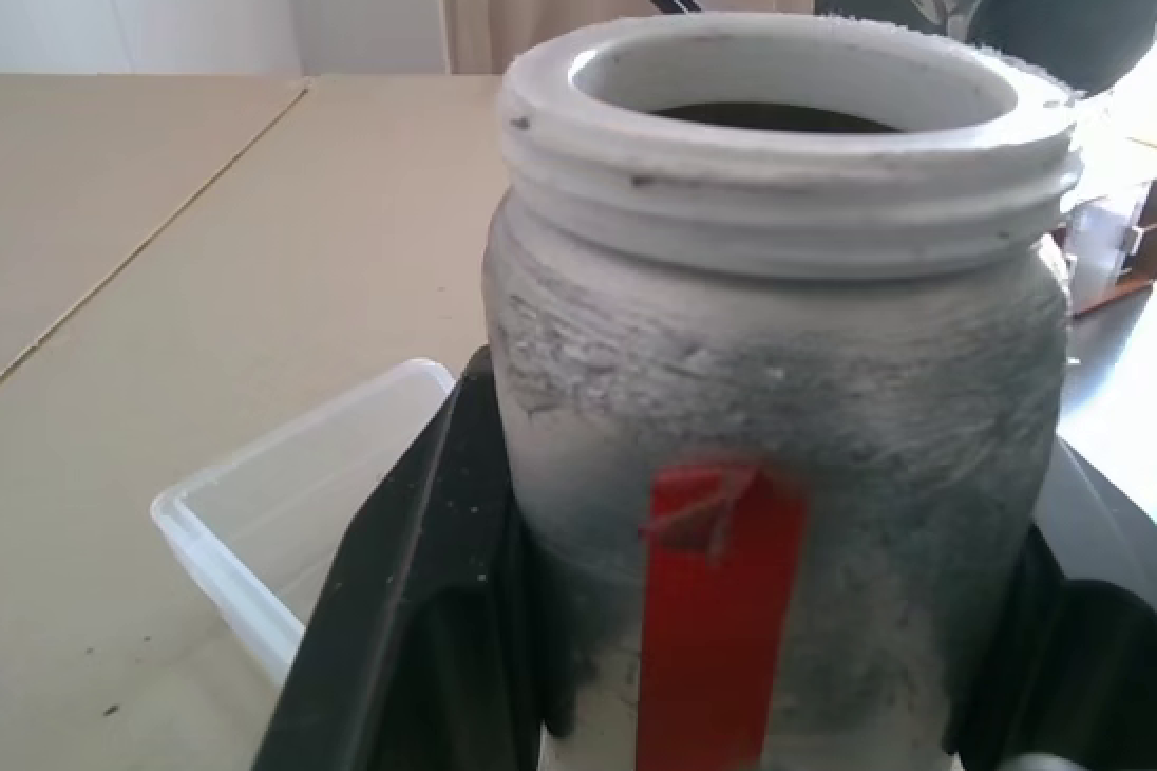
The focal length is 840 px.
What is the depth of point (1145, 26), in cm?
25.7
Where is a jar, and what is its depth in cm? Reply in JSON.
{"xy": [733, 301], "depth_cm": 5.2}
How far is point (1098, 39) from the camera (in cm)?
26.0
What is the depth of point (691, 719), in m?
0.060
